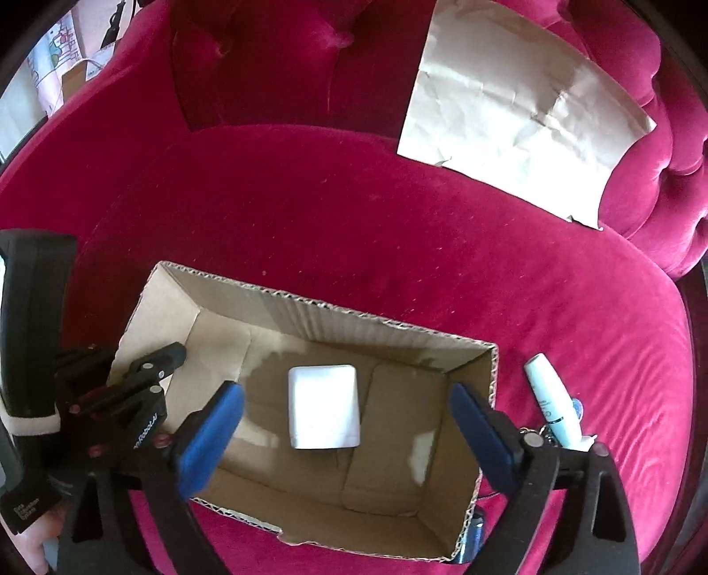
Has the spot at (x=421, y=524) got more than 80 millimetres of space between it and the camera?
Options: No | Yes
-> Yes
In this photo, does the spot at (x=273, y=525) lie less than 220 millimetres from the point the shot was taken from?
Options: No | Yes
-> Yes
Please tell me whether the spot at (x=345, y=471) or the spot at (x=525, y=383) is farther from the camera.
Options: the spot at (x=525, y=383) | the spot at (x=345, y=471)
-> the spot at (x=525, y=383)
Estimate the distance between the camera and the spot at (x=380, y=204).
Options: 242 millimetres | 426 millimetres
-> 242 millimetres
